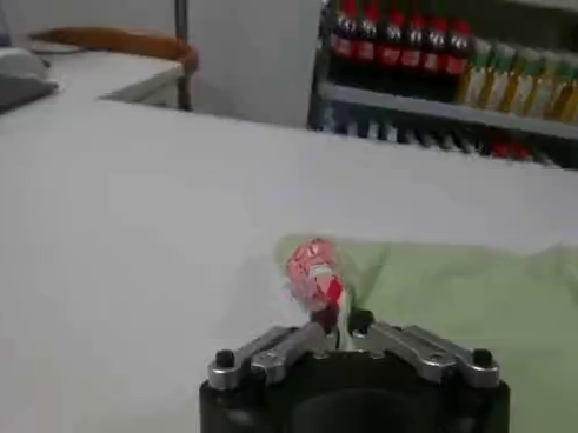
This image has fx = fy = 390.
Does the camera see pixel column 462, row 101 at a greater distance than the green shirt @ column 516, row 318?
yes

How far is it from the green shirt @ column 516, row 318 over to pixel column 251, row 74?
1752 millimeters

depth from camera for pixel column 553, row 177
540 millimeters

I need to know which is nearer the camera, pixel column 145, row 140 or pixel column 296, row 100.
pixel column 145, row 140

